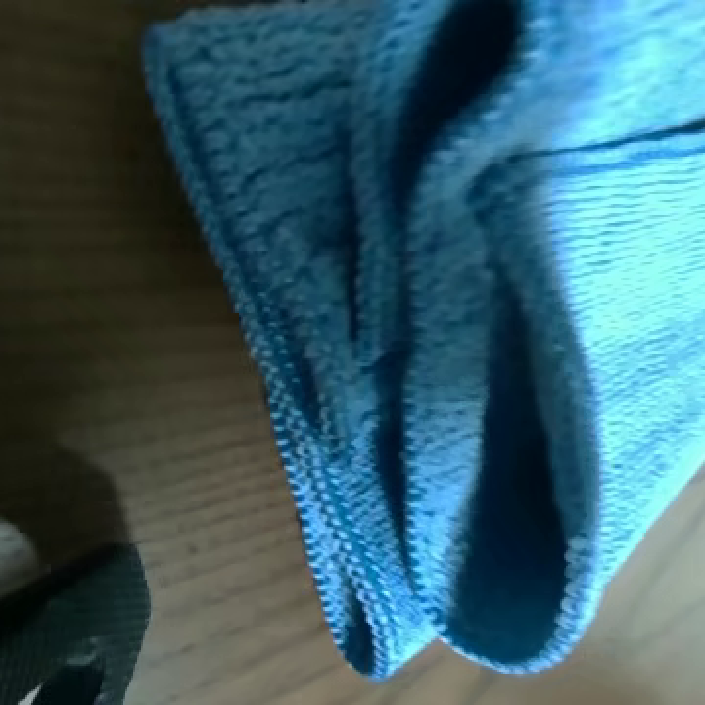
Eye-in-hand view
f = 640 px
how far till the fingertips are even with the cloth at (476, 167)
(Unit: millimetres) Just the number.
29
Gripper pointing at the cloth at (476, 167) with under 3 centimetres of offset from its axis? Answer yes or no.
no
